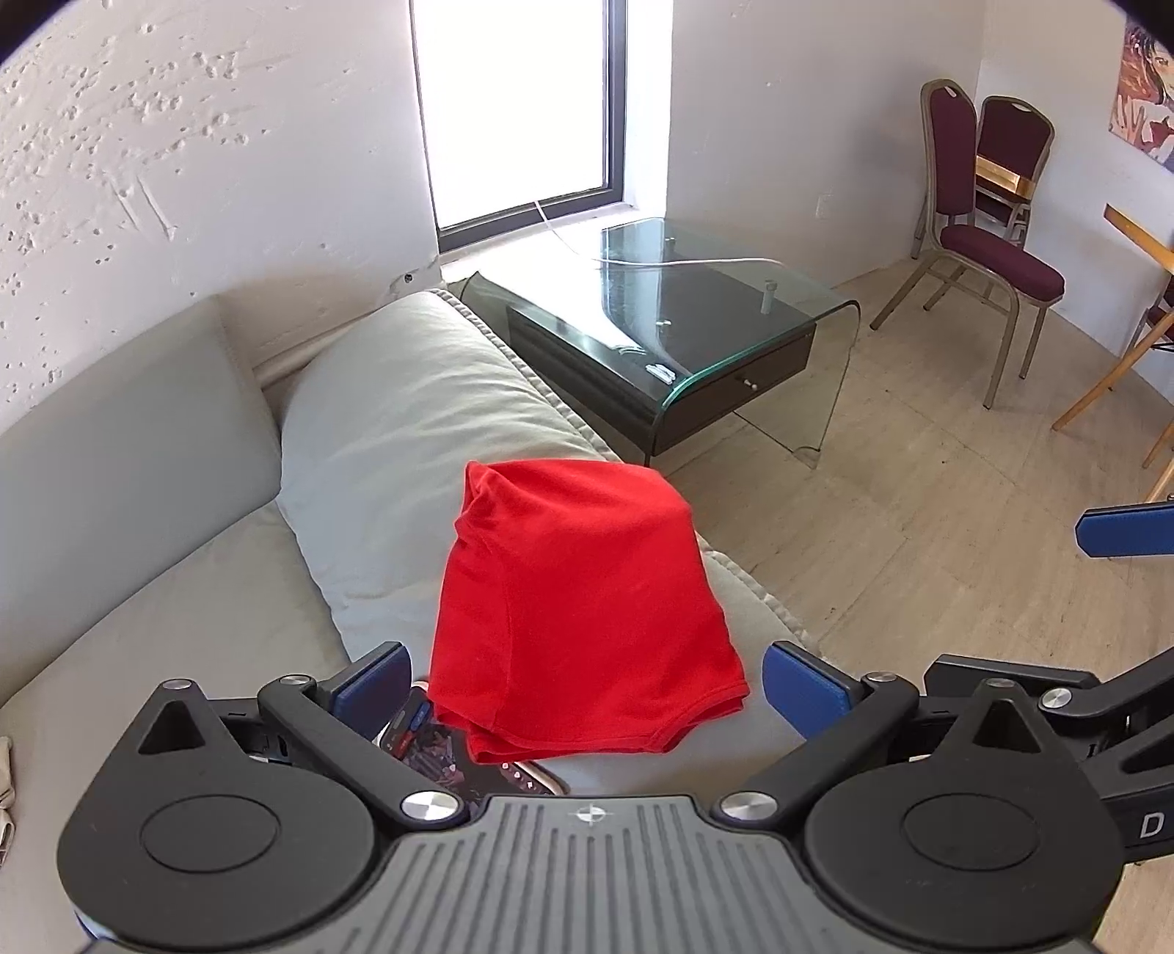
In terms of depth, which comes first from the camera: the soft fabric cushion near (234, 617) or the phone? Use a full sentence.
Depth-wise, of the soft fabric cushion near (234, 617) and the phone, the nearer is the phone.
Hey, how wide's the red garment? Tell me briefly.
The width of the red garment is 20 cm.
